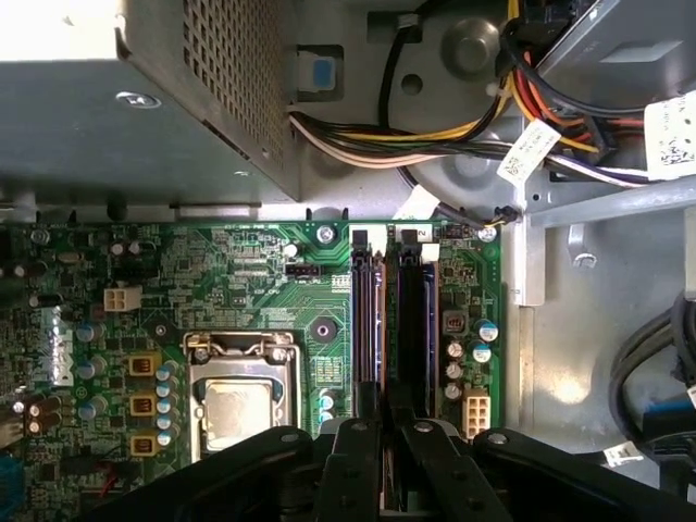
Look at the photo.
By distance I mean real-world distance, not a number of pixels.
The distance from the spot at (486, 218) to the spot at (114, 138) is 15.9 cm.
Looking at the spot at (409, 415) and the spot at (114, 138), what sits nearer the lens is the spot at (114, 138).
The photo places the spot at (11, 135) at a depth of 8.6 cm.
Looking through the camera, the spot at (486, 218) is about 20.0 cm away.
The range from the camera to the spot at (455, 154) is 20.2 cm.
